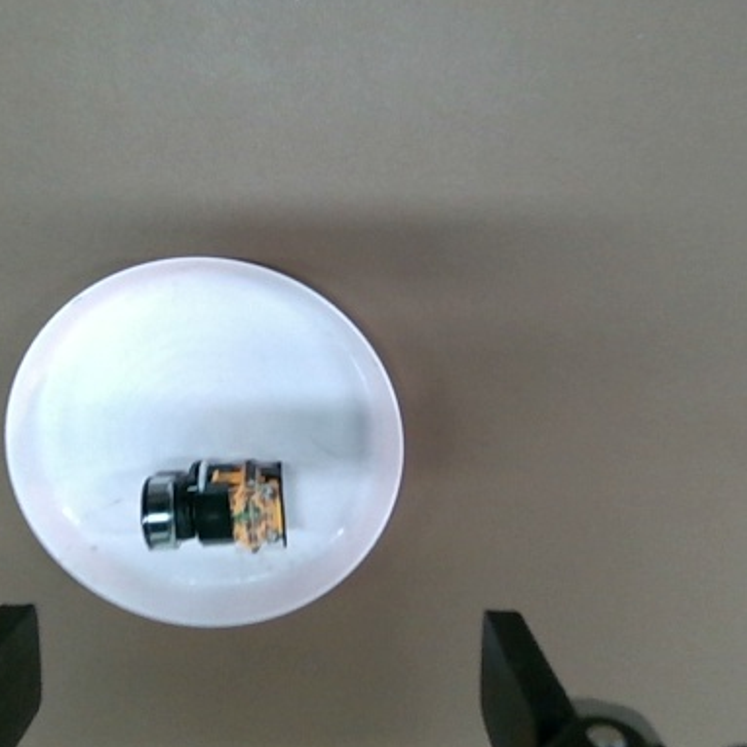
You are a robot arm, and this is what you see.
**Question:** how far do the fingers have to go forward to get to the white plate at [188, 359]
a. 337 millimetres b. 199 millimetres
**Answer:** b

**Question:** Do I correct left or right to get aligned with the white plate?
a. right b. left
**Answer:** b

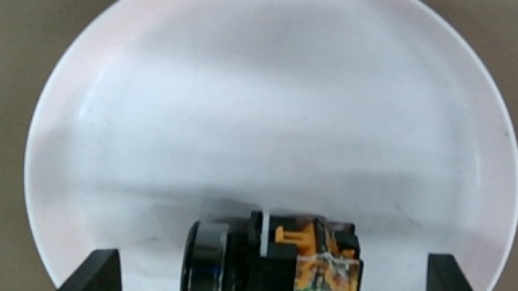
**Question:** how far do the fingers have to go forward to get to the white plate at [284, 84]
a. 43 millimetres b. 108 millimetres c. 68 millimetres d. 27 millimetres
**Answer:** a

